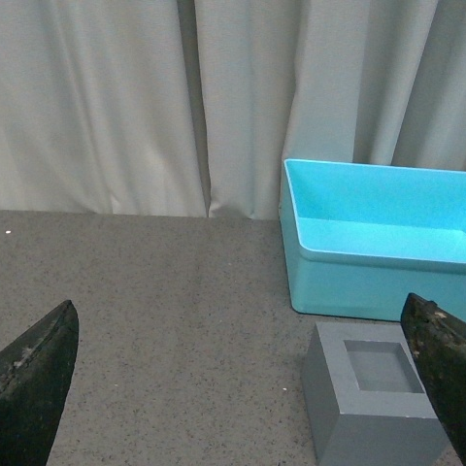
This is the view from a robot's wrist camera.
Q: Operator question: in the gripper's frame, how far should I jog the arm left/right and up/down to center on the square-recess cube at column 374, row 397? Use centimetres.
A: Right 12.4 centimetres / down 18.4 centimetres.
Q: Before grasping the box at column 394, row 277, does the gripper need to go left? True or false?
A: False.
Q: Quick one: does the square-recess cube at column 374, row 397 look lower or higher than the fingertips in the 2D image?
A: Lower.
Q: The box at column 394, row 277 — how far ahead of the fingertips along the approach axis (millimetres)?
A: 261 millimetres.
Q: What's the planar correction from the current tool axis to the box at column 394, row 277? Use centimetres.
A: Right 20.3 centimetres / down 17.7 centimetres.
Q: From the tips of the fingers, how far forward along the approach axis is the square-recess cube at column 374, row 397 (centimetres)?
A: 11.4 centimetres.
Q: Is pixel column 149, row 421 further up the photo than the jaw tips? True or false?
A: False.
